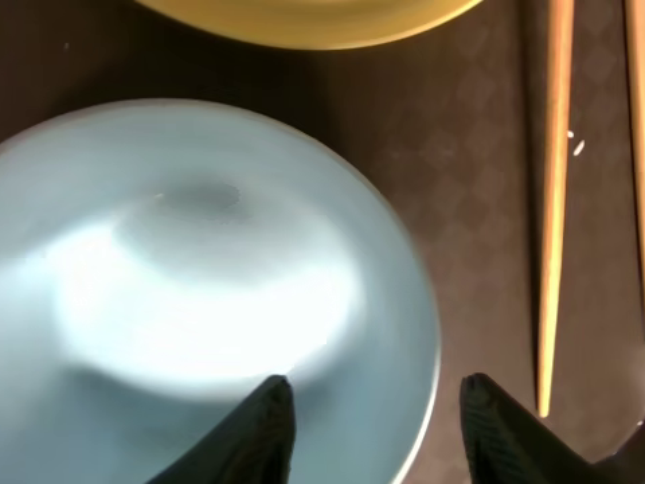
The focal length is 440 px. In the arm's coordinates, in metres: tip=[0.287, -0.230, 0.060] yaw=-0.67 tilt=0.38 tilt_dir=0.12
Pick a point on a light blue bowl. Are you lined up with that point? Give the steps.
Light blue bowl: pixel (169, 284)
Spot straight below the gripper: (327, 315)
Error right in the picture ≈ -0.048 m
Error up in the picture ≈ 0.013 m
Picture right, in the arm's axes = (cos(yaw), sin(yaw)) = (cos(-0.67), sin(-0.67)) = (0.784, -0.621)
Picture up, in the arm's axes = (-sin(yaw), cos(yaw)) = (0.621, 0.784)
Move = error right × picture right + error up × picture up = -0.048 × (0.784, -0.621) + 0.013 × (0.621, 0.784) = (-0.030, 0.040) m
Goal = tip + move = (0.287, -0.230) + (-0.030, 0.040) = (0.257, -0.190) m
Length of the move = √((-0.030)² + 0.040²) = 0.050 m
Lined up (within 0.02 m)? 0.050 ≥ 0.02, so no
